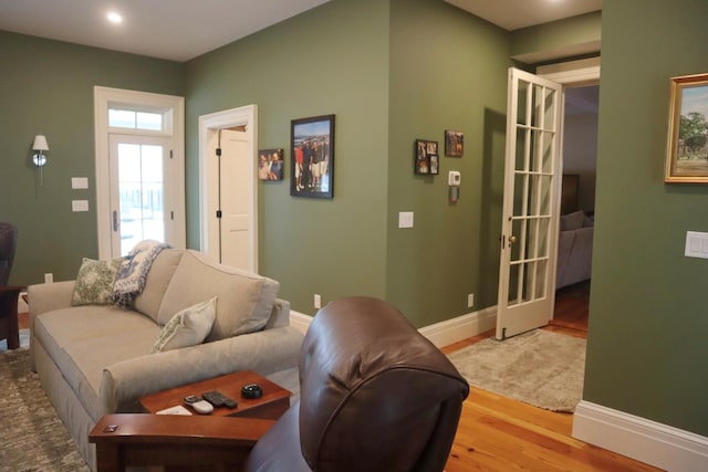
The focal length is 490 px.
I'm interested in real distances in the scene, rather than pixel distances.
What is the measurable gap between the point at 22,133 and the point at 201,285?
145 inches

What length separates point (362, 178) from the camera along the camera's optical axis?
12.3 ft

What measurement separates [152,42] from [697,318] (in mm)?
5253

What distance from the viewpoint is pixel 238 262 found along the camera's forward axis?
5.89 metres

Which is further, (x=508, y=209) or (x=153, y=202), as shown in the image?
(x=153, y=202)

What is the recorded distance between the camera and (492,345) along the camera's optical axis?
13.6 ft

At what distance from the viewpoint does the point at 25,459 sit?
234 cm

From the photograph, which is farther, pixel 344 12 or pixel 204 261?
pixel 344 12

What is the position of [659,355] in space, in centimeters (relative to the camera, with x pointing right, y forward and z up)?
(147, 235, -57)

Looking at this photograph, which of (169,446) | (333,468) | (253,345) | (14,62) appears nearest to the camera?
(333,468)

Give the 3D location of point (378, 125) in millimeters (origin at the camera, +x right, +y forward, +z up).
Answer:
(183, 3600, 813)

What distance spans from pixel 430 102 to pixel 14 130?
163 inches

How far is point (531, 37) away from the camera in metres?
4.41

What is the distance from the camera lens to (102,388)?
1.89m

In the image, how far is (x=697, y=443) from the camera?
225cm

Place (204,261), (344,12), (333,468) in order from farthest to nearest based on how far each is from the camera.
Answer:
(344,12)
(204,261)
(333,468)

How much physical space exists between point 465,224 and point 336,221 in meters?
1.15

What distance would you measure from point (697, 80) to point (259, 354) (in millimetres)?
2291

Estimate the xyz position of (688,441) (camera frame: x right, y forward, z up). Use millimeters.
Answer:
(1552, 2271, -954)

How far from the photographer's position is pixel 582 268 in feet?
21.1

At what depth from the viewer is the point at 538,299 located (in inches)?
182

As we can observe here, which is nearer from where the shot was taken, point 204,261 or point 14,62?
point 204,261

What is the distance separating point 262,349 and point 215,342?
22 cm
